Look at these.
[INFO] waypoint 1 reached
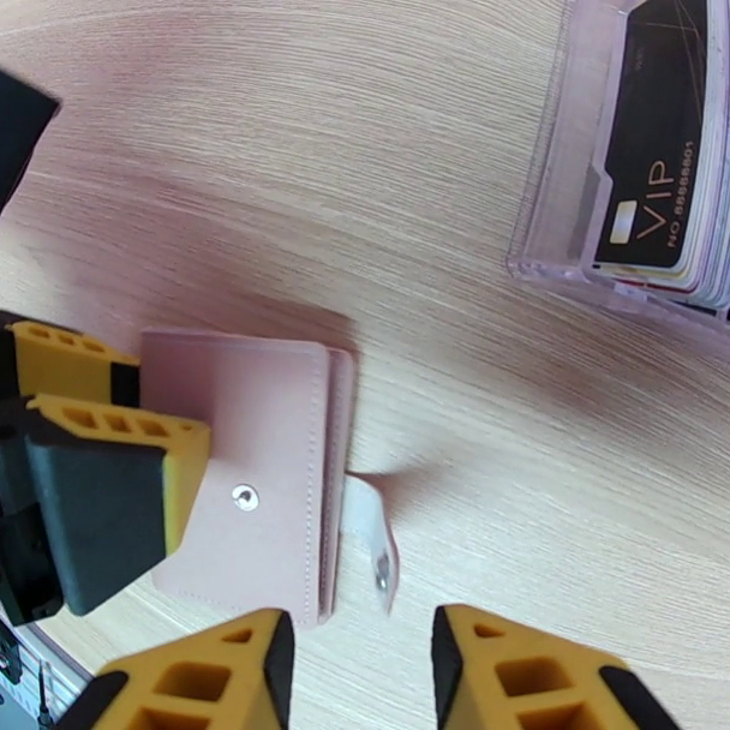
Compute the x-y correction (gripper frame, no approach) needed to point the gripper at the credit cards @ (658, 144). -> 6.6 cm right and 9.1 cm up
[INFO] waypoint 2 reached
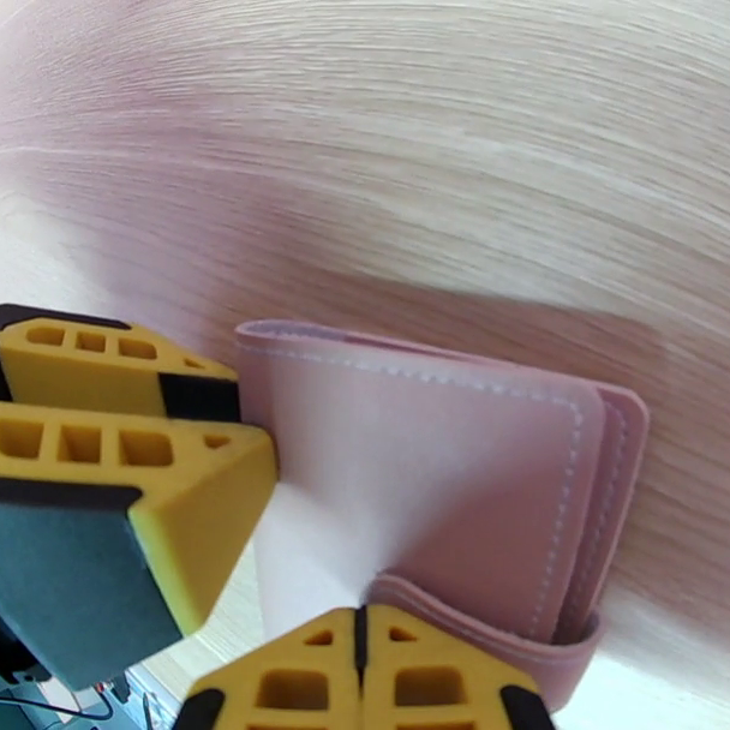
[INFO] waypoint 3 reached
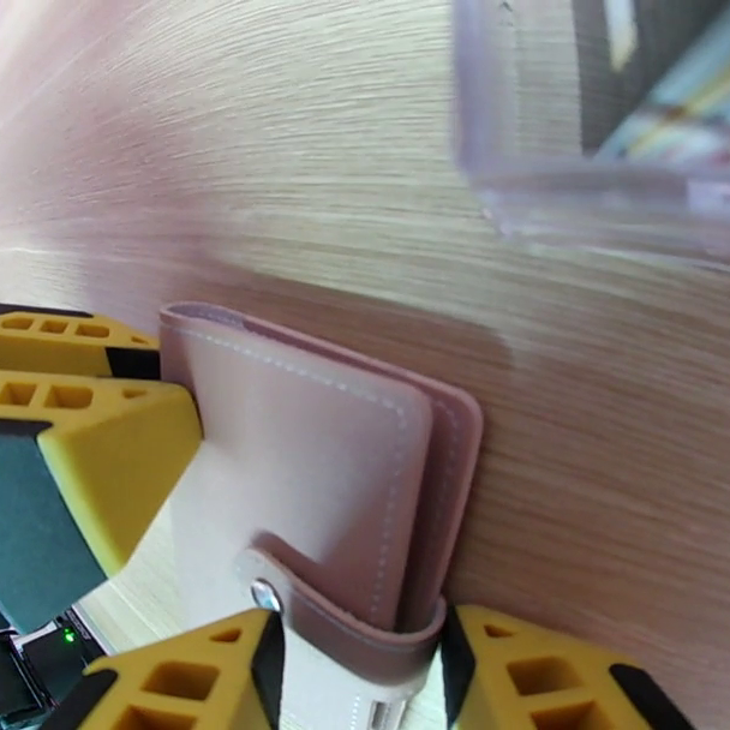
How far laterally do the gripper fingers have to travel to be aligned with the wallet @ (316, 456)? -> 0.9 cm left
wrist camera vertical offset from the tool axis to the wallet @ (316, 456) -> 3.3 cm up
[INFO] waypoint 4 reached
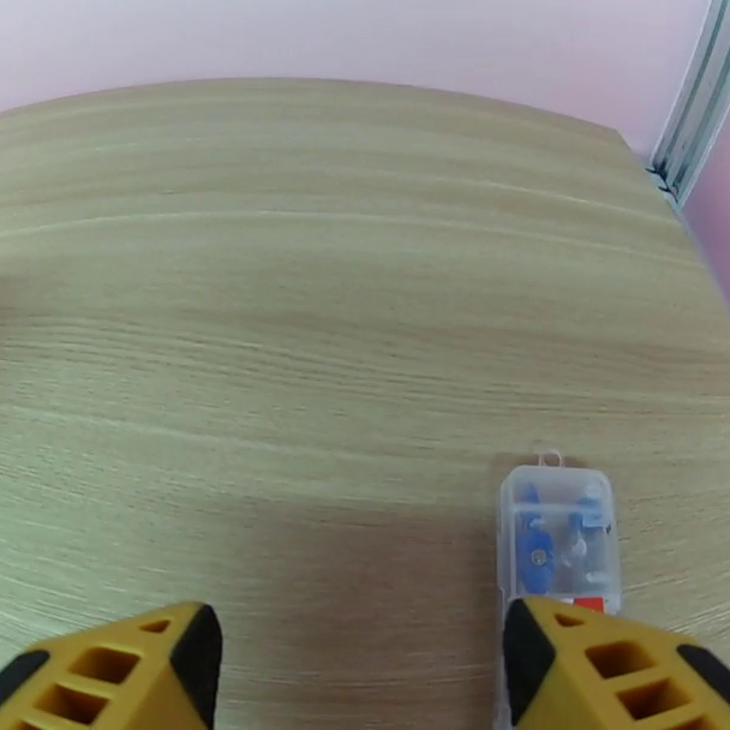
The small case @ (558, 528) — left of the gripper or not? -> No
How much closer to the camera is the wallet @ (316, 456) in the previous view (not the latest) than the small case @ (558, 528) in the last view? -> 6.1 cm
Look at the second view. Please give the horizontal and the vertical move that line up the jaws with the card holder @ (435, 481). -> 1.1 cm right and 3.3 cm up
